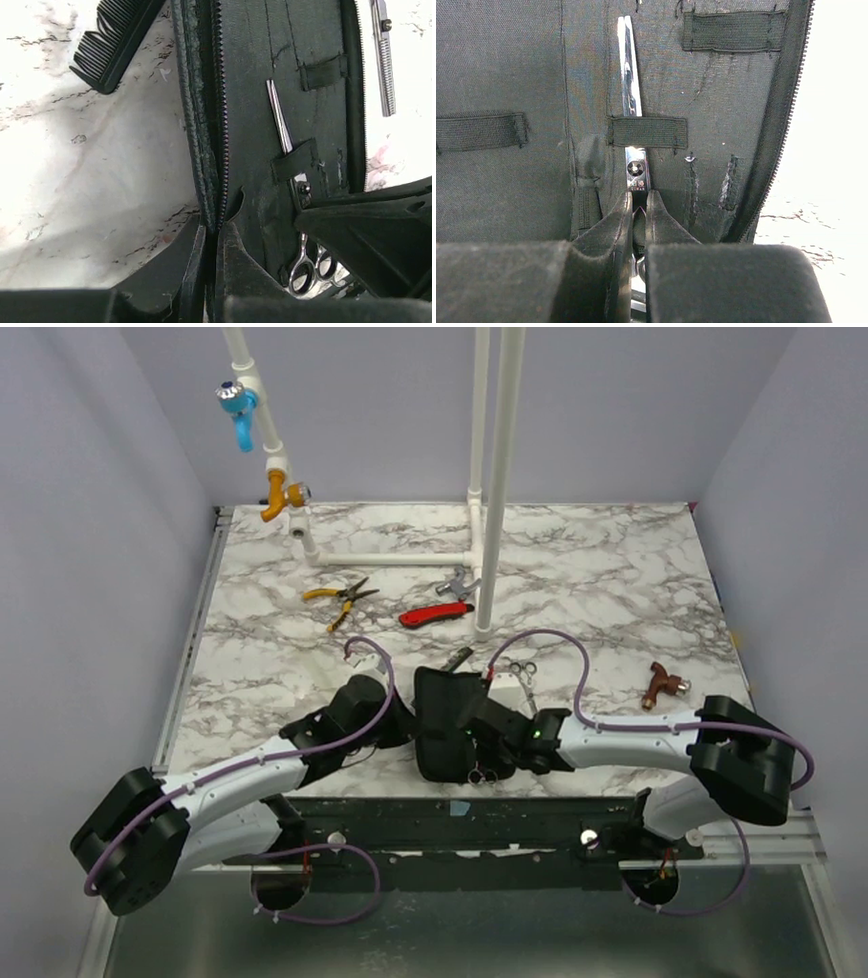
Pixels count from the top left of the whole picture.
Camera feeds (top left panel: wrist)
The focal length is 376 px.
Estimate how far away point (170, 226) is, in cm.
19.7
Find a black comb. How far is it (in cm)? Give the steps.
Position in the image: (119, 17)
Opposite edges: (98, 4), (147, 29)
Apparent size = √((147 - 98)² + (29 - 4)²) = 55 px
True size ≈ 2.3 cm
Distance = focal length × true size / apparent size = 376 × 2.3 / 55 = 15.7 cm
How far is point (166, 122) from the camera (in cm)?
18.6
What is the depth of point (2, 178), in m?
0.145
